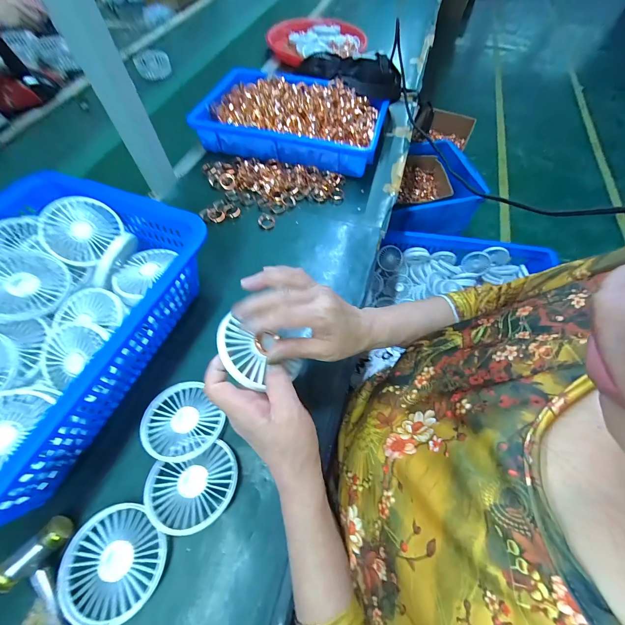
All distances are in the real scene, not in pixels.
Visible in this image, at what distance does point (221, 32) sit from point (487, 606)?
67.68 inches

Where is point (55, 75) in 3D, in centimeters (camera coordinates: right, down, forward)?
(-63.8, -58.8, 70.4)

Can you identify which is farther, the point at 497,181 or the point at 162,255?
the point at 497,181

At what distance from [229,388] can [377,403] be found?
0.139 metres

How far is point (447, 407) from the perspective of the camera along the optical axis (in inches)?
8.41

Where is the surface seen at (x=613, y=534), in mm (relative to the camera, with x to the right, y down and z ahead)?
(125, 92, 117)

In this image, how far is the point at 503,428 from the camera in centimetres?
17.0

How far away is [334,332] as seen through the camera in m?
0.269

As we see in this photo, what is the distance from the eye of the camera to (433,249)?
953 millimetres

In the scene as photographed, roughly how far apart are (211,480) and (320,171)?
528 millimetres

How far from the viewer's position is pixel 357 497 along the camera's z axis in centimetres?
23.1

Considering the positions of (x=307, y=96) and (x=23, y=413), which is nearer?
(x=23, y=413)

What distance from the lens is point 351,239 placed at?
480mm

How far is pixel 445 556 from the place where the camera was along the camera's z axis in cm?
15.8

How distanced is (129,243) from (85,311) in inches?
4.12

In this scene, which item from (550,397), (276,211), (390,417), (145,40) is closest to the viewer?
(550,397)

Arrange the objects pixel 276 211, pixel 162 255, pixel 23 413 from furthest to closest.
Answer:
pixel 276 211, pixel 162 255, pixel 23 413

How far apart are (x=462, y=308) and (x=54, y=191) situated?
0.556 meters

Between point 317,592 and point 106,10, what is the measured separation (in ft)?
5.018

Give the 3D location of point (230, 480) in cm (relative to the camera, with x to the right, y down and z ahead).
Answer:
(-8.8, 17.8, 30.1)

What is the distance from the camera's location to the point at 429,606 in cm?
15.1

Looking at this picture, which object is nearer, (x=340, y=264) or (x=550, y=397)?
(x=550, y=397)

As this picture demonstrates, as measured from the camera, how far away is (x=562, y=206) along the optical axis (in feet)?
5.636
